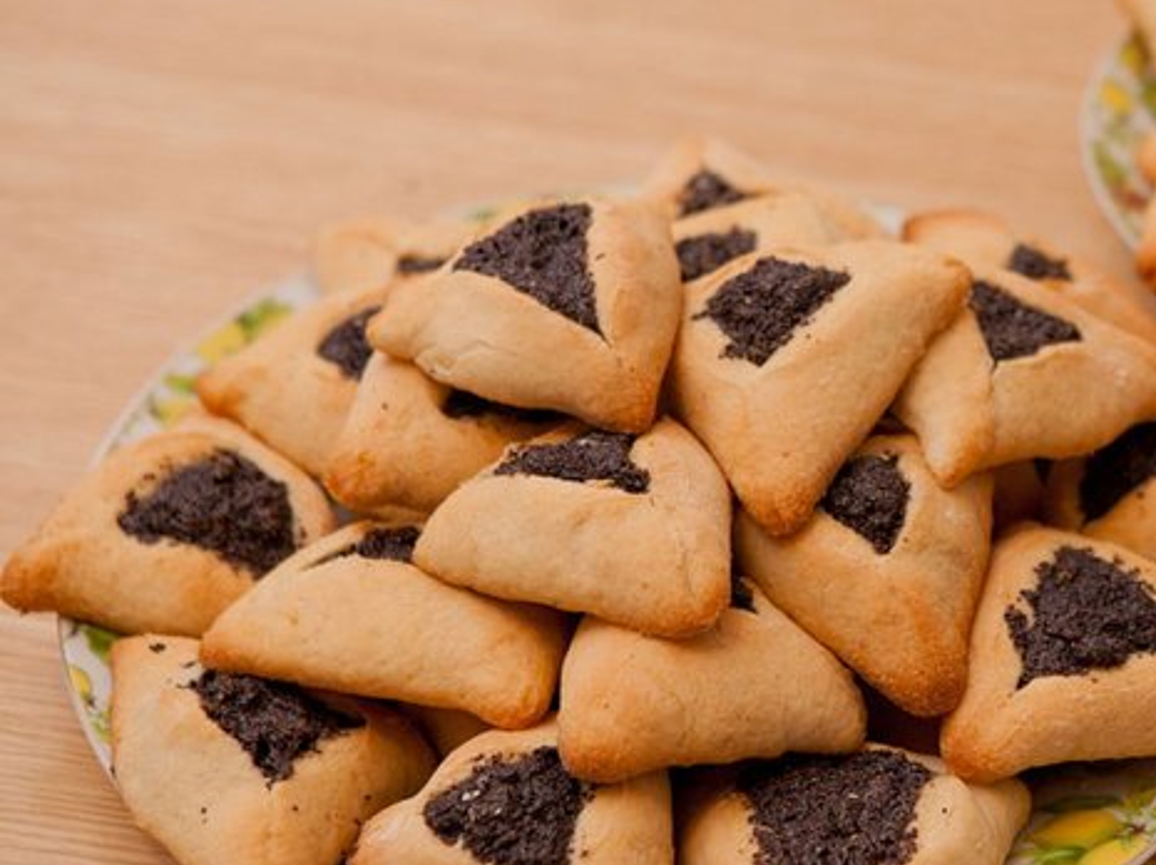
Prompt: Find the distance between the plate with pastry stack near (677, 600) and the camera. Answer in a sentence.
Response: Seen from the camera, the plate with pastry stack near (677, 600) lies at a depth of 55.0 cm.

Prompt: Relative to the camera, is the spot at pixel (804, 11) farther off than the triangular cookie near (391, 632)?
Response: yes

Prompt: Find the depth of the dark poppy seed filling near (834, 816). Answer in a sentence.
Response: The dark poppy seed filling near (834, 816) sits 55.7 cm from the camera.

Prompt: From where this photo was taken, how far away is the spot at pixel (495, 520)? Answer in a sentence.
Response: From where the picture was taken, the spot at pixel (495, 520) is about 55.9 cm away.

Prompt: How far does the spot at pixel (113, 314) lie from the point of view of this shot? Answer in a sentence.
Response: From the lens, the spot at pixel (113, 314) is about 72.5 cm away.

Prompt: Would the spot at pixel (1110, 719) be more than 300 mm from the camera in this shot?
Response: yes

